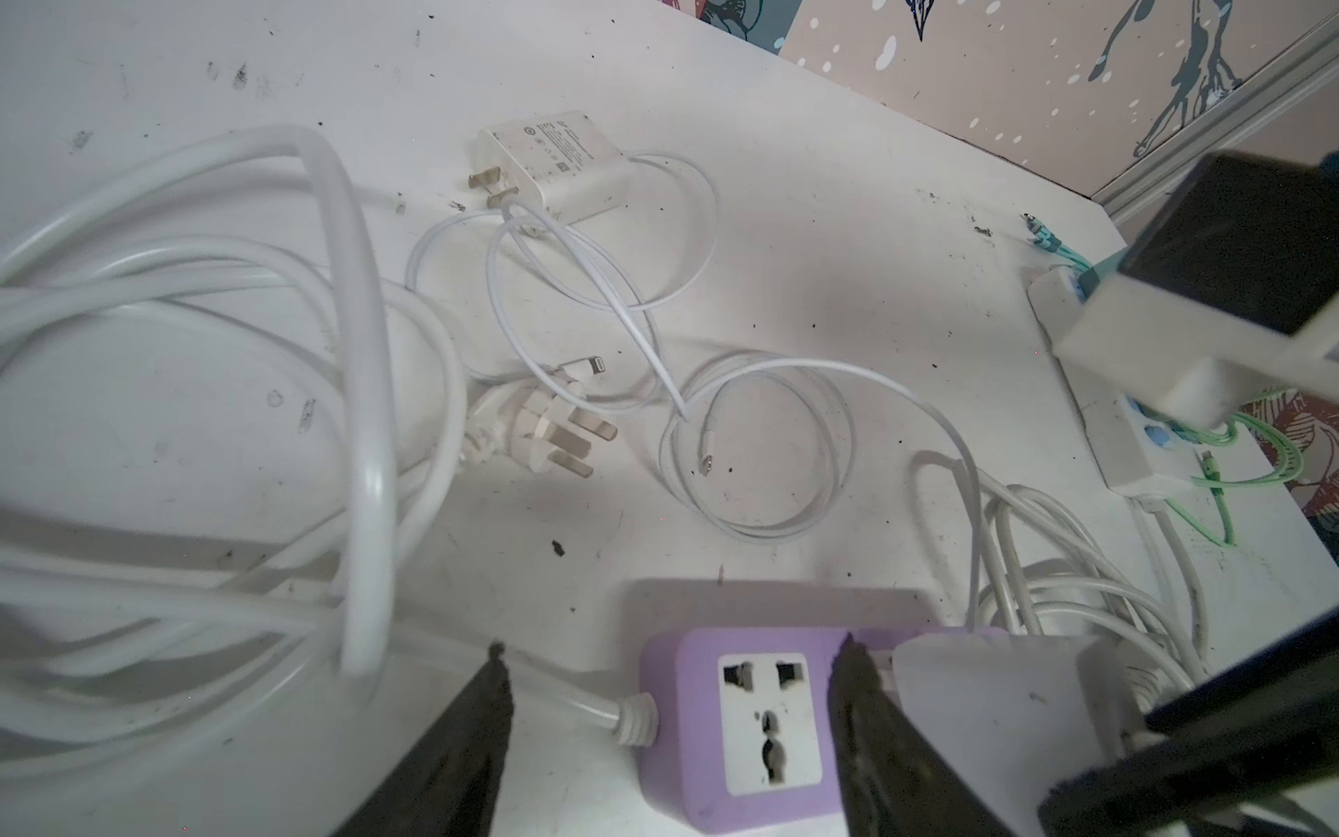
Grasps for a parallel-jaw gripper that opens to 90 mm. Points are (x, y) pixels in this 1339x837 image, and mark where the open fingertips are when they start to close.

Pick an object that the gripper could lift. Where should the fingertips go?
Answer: [[259, 675], [476, 611]]

